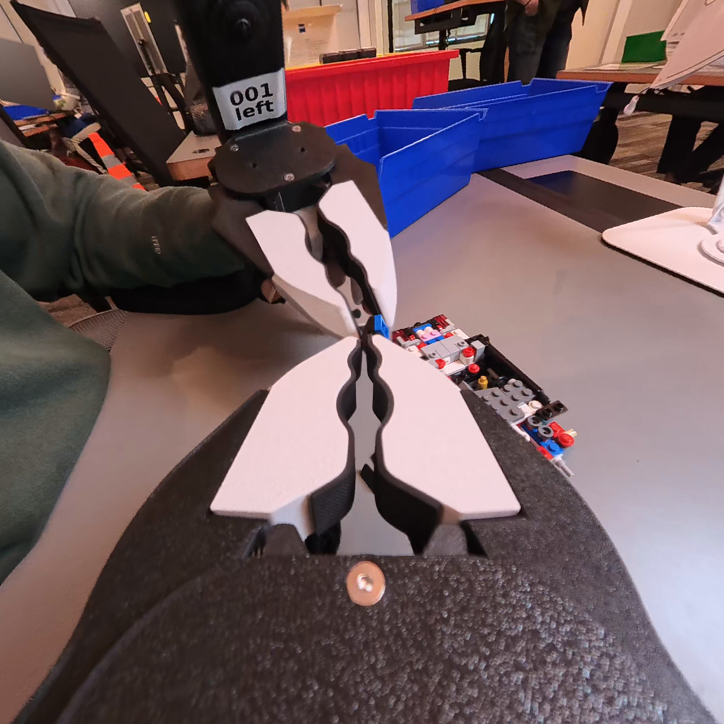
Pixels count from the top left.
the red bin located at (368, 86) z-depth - 0.677 m.
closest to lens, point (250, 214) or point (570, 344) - Point (250, 214).
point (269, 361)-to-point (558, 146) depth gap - 0.316 m.
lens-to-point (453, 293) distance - 0.322 m.
